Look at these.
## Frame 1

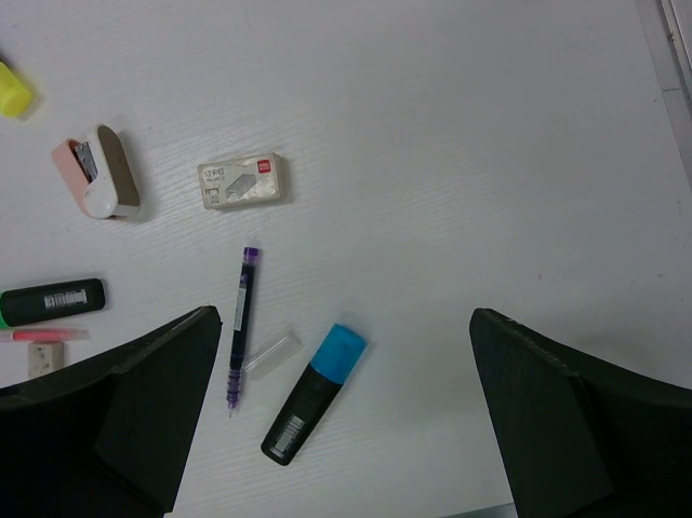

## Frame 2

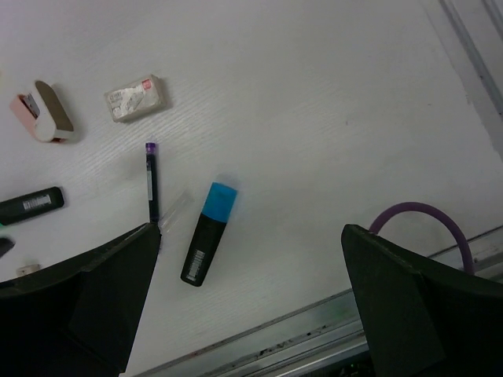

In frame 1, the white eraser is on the left.
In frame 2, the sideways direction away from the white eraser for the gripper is right.
